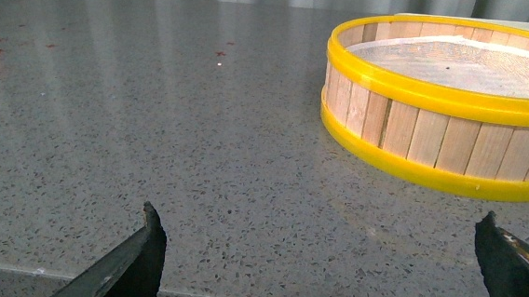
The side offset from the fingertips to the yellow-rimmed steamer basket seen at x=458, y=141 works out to 9.5 cm to the right.
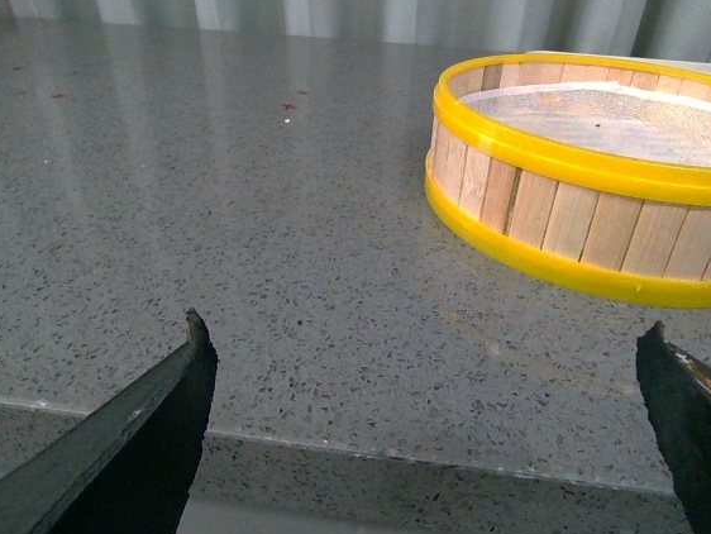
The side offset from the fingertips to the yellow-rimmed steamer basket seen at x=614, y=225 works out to 9.4 cm to the right.
